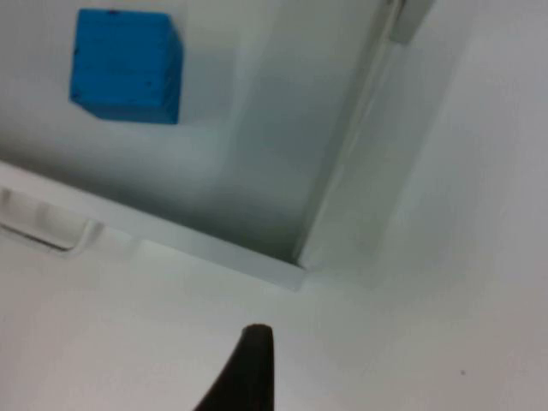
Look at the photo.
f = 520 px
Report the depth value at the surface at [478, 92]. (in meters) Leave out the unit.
0.307
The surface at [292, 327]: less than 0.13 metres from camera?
No.
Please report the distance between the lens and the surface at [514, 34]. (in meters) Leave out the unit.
0.310
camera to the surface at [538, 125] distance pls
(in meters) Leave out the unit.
0.307
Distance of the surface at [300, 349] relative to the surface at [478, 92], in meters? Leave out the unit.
0.181
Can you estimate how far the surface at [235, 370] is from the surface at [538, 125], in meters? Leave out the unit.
0.282
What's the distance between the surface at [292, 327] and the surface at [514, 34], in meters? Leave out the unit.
0.216
